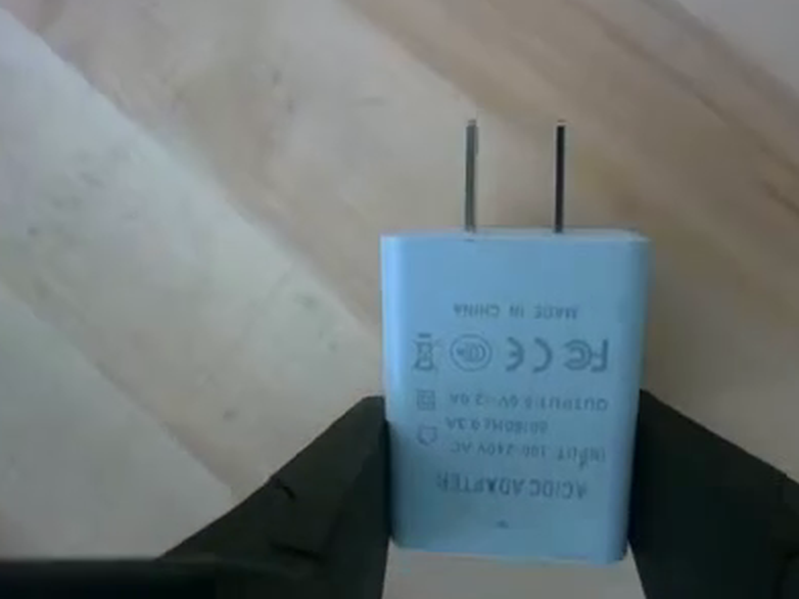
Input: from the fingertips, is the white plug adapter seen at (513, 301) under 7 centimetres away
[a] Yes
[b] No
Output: [a]
